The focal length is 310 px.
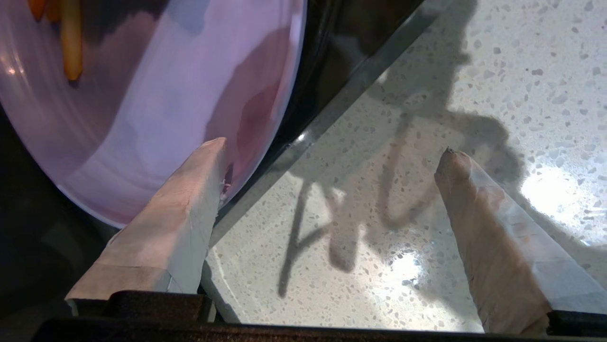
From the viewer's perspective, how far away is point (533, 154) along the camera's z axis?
13.5 cm

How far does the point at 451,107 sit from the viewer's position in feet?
0.475

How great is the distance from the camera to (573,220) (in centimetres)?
13.3

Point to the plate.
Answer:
(156, 95)

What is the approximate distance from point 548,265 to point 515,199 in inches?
3.02

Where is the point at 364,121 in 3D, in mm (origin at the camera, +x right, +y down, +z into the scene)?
(32, -27, 164)

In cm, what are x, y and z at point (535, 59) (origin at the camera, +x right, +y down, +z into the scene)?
(9.7, -4.7, 12.7)

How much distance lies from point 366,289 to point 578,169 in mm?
123

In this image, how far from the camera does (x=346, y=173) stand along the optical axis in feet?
0.576

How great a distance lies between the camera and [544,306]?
67mm

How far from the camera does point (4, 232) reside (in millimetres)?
180

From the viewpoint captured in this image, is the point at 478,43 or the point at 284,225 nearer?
the point at 478,43

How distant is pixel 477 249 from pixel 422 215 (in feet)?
0.222

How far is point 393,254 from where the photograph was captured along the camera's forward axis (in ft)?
0.571

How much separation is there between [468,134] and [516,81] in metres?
0.029

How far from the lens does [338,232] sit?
0.610ft

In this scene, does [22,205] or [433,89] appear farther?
[22,205]
